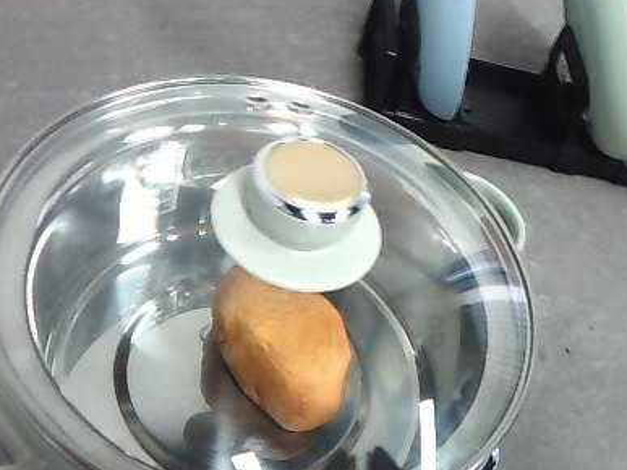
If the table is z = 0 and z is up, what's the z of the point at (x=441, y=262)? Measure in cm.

Approx. 10.9 centimetres

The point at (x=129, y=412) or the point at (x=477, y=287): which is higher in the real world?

The point at (x=477, y=287)

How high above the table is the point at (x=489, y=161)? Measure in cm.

Approx. 0.0 centimetres

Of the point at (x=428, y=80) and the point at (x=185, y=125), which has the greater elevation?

The point at (x=185, y=125)

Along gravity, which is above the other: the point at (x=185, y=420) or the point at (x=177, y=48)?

The point at (x=185, y=420)

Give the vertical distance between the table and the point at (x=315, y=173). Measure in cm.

Approx. 19.9 centimetres

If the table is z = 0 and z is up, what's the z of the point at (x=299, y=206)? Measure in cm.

Approx. 19.8 centimetres

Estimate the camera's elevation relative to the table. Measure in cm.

Approx. 39.3 centimetres

